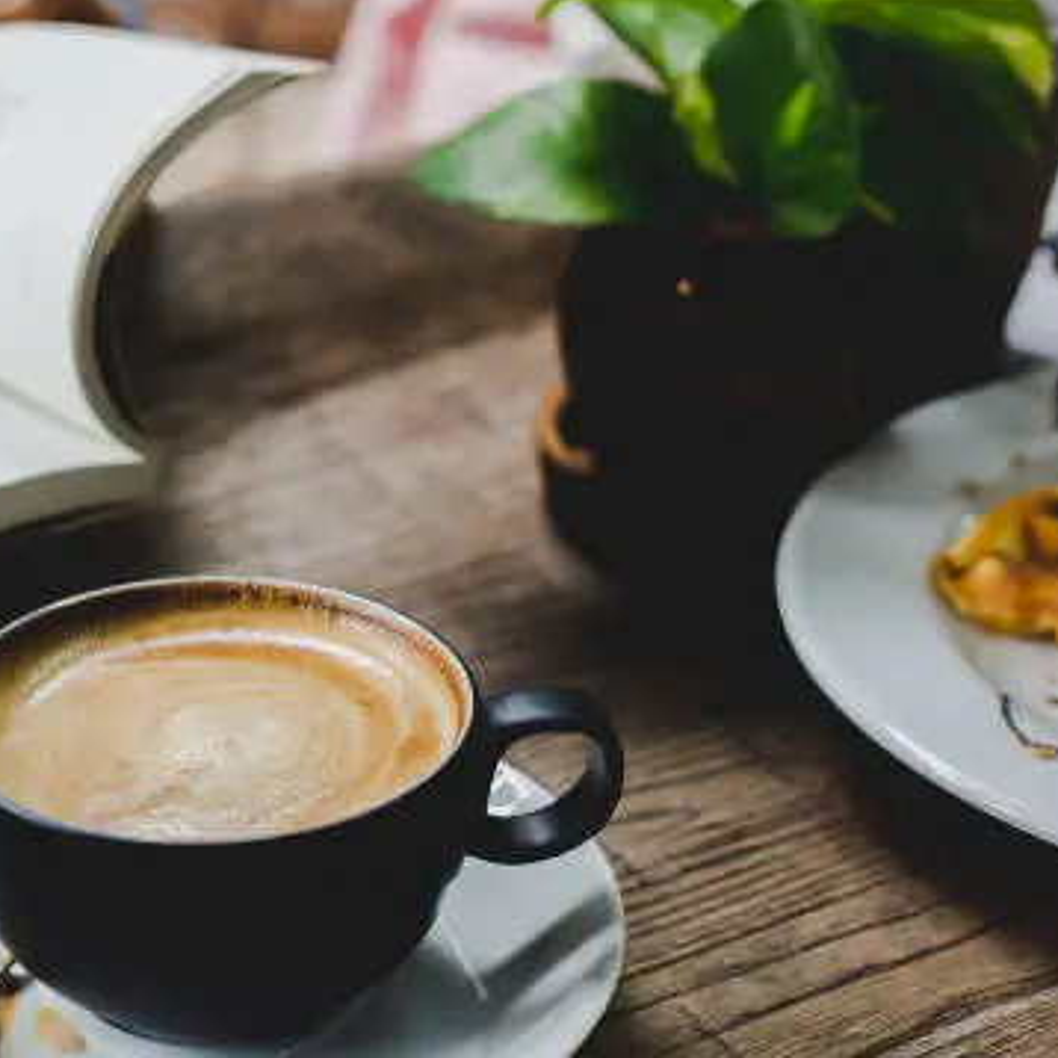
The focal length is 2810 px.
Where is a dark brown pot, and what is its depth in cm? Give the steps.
Pixel: (734, 388)
Opposite edges: (551, 495), (964, 264)
Size in pixels = √((964 − 551)² + (495 − 264)²) = 473 px
True size ≈ 11.7 cm
Depth = focal length × true size ÷ size in pixels = 2810 × 11.7 ÷ 473 = 69.5 cm
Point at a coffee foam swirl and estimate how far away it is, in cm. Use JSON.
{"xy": [211, 722], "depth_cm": 54.7}
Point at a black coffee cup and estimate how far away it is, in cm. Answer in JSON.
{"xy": [252, 891], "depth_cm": 50.1}
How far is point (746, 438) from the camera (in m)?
0.690
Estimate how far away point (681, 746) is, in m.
0.643
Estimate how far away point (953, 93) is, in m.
0.669
